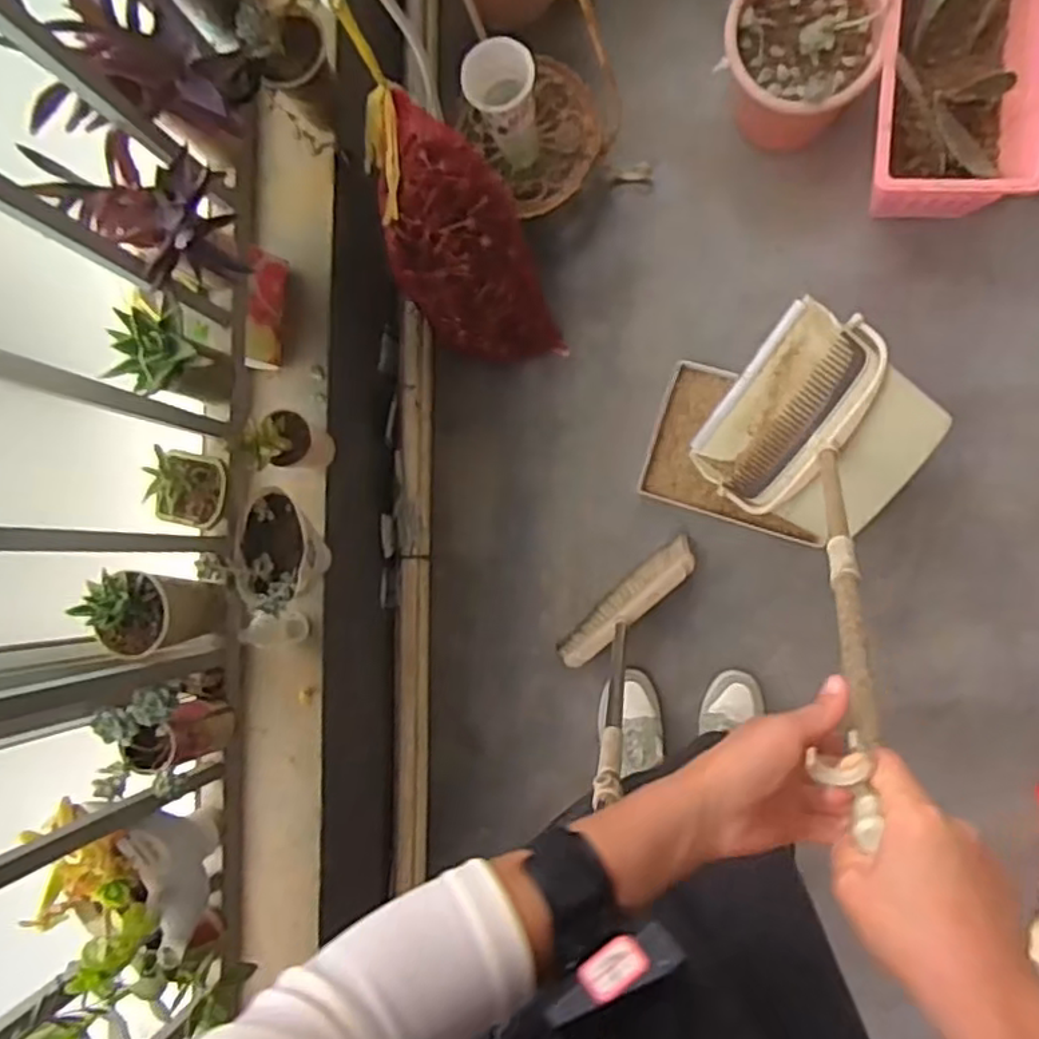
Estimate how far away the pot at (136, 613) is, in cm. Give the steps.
Edge pixels: (66, 611), (224, 611)
Real size ≈ 16.5 cm
Size in the image = 224 - 66 = 158 px
Focal length ≈ 780 px
Distance from the camera = focal length × real size / size in the image = 780 × 16.5 / 158 = 81.5 cm
